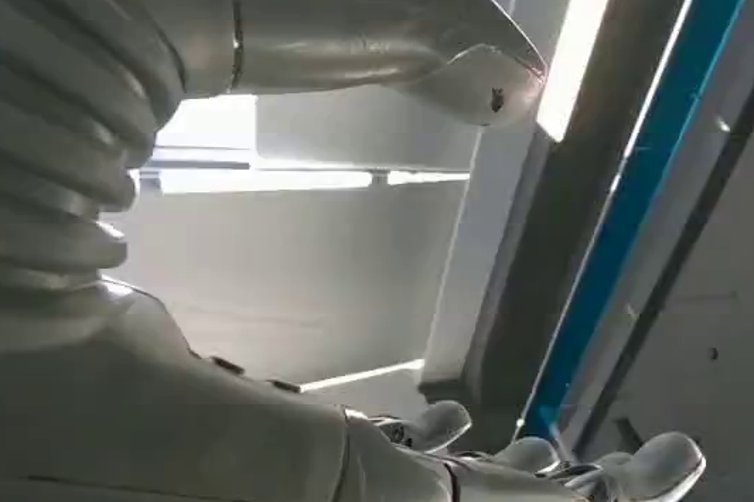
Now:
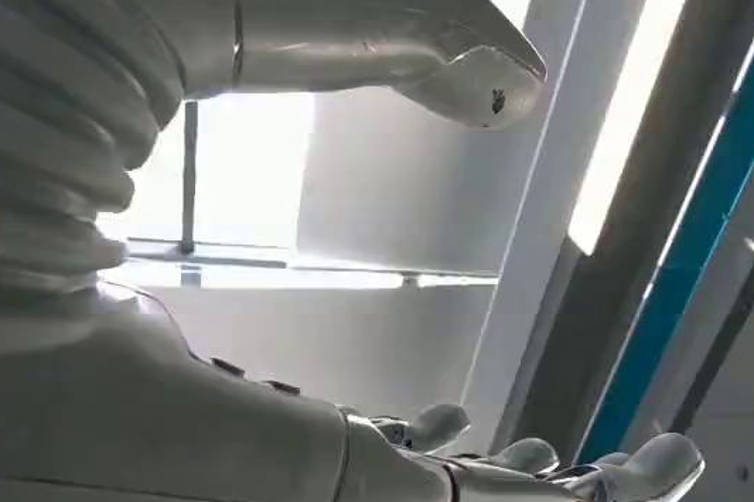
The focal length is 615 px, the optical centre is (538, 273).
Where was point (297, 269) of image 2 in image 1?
[261, 170]
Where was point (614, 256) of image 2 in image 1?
[584, 143]
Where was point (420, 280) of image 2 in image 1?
[390, 178]
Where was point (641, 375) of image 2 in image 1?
[613, 261]
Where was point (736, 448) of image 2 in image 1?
[705, 333]
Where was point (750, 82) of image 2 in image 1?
out of view
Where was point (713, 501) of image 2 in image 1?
[685, 381]
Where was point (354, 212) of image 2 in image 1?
[314, 109]
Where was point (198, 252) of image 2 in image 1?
[154, 157]
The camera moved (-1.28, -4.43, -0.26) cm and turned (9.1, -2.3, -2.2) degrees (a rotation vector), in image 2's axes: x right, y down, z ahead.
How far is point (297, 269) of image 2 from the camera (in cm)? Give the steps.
Same point in image 1: (261, 170)
Lens distortion: small
Without the rotation = (261, 170) rotated by (-9.1, 2.3, 2.2) degrees = (296, 260)
Disparity in y = 260 − 269 = -9 px, too small to triangulate
Depth by eye ≈ 288.6 cm
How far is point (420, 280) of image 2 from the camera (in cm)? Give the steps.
Same point in image 1: (390, 178)
Lens distortion: small
Without the rotation = (390, 178) rotated by (-9.1, 2.3, 2.2) degrees = (419, 272)
Disparity in y = 272 − 280 = -8 px, too small to triangulate
Depth by eye ≈ 308.3 cm
